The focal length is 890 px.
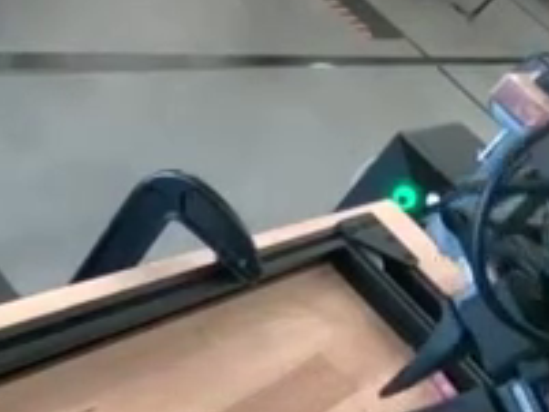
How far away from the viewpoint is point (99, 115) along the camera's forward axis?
8.354ft

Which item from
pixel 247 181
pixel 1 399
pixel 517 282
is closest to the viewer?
pixel 1 399

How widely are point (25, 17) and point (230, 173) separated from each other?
2.607 feet

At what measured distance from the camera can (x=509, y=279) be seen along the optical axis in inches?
19.14

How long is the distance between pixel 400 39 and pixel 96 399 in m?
4.82

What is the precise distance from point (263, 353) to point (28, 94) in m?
2.01

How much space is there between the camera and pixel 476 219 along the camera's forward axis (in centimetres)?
48.5

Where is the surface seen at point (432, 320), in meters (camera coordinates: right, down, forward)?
(0.122, 0.091, 0.698)

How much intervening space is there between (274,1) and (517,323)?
3.96 m

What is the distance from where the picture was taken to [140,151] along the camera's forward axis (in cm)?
252.9

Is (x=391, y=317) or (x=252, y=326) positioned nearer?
(x=252, y=326)

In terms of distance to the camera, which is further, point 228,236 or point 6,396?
point 228,236

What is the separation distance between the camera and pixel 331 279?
68.6cm

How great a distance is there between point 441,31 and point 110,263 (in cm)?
530.0

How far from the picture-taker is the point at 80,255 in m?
1.99

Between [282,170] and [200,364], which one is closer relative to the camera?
[200,364]

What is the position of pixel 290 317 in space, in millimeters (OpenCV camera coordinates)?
(10, 78, 610)

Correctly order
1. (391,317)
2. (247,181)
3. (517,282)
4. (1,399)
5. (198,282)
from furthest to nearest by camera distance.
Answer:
(247,181) → (391,317) → (198,282) → (517,282) → (1,399)

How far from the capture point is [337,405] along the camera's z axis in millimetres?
564

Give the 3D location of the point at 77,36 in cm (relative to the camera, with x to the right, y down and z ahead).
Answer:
(-62.8, -53.1, 285.0)

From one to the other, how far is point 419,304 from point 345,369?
0.14 m

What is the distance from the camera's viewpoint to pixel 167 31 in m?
3.31

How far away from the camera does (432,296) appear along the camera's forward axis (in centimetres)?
72.1
